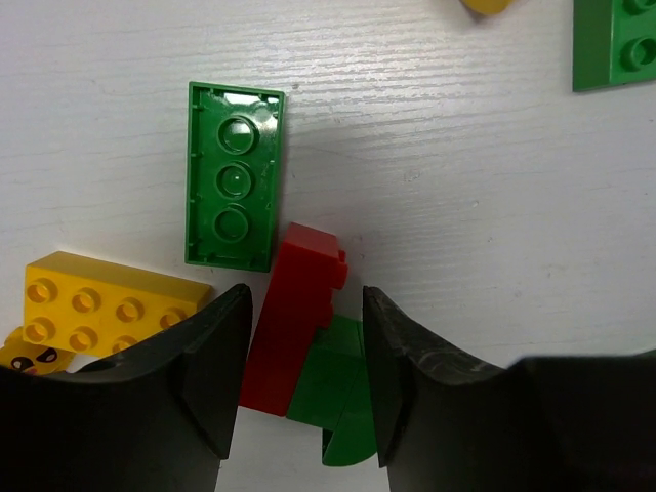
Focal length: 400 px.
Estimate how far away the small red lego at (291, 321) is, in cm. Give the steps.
Actual size ≈ 1.9 cm
Edge pixels: (261, 312), (315, 329)
Apparent size = √((315 − 261)² + (329 − 312)²) = 57 px
Distance = focal length × actual size / apparent size = 400 × 1.9 / 57 = 13.3 cm
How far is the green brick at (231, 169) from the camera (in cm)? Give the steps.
Actual size ≈ 6.4 cm
Edge pixels: (226, 267), (237, 88)
Apparent size = √((237 − 226)² + (267 − 88)²) = 179 px
Distance = focal length × actual size / apparent size = 400 × 6.4 / 179 = 14.3 cm
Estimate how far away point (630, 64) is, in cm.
12.3
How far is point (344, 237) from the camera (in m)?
0.16
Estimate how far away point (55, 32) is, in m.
0.14
